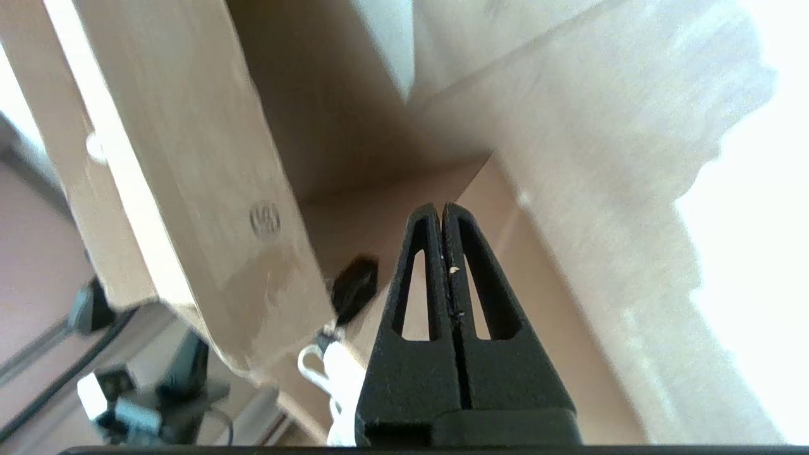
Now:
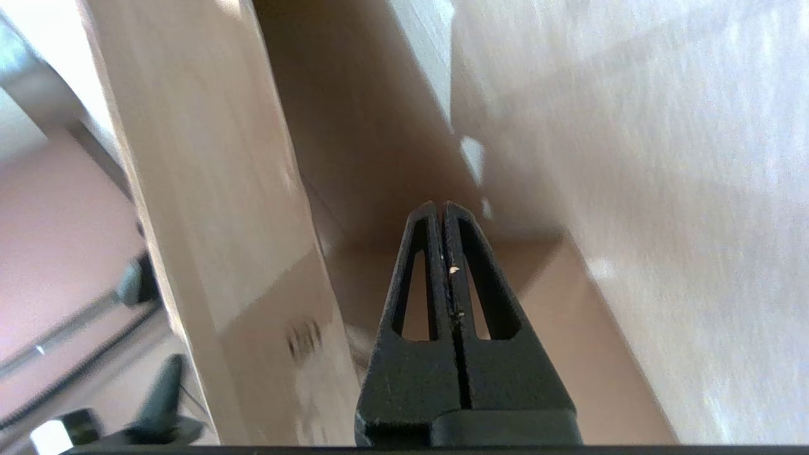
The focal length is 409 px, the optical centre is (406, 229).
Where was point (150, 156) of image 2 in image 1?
[176, 147]
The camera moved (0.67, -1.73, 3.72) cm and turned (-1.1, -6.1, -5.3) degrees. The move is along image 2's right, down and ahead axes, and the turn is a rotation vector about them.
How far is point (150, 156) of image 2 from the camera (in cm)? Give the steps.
In image 1: (176, 147)
Lens distortion: small
Without the rotation = (176, 147) rotated by (1.1, 6.1, 5.3) degrees = (238, 125)
Disparity in x = 238 - 150 = 88 px
Pixels from centre = 238 - 406 = -168 px
Depth = (focal length × move right - pixels from centre × move ahead) / disparity = (409 × 0.67 - (-168) × 3.72) / 88 = (274.03 - (-624.96)) / 88 = 898.99 / 88 = 10.2 cm
